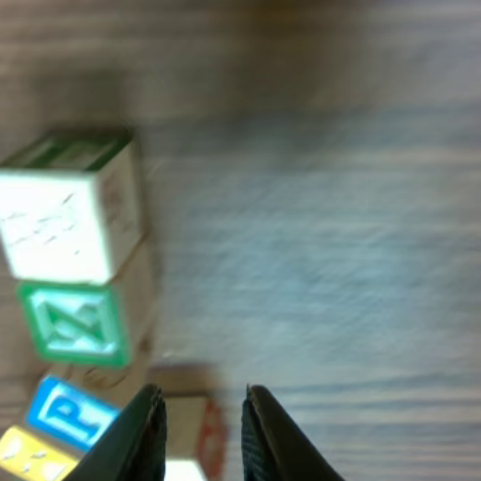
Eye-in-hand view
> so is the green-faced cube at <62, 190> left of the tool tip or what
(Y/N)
Y.
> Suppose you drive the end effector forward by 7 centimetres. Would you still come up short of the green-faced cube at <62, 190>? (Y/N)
N.
